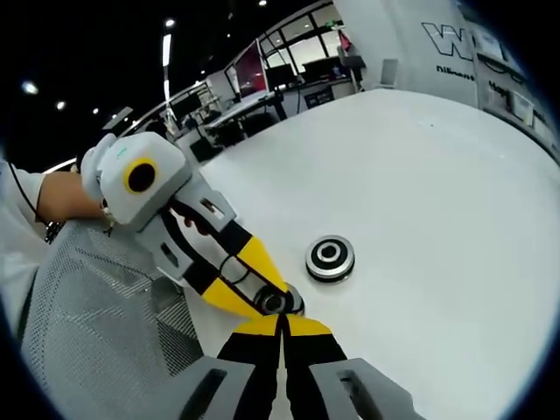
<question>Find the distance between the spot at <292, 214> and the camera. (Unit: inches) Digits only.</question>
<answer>9.0</answer>
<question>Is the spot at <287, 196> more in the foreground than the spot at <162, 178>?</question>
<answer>nope</answer>
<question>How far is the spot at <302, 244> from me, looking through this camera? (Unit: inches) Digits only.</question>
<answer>7.5</answer>
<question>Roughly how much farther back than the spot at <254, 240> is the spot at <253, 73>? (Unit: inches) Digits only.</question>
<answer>15.7</answer>
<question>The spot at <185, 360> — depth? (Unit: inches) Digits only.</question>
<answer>5.1</answer>
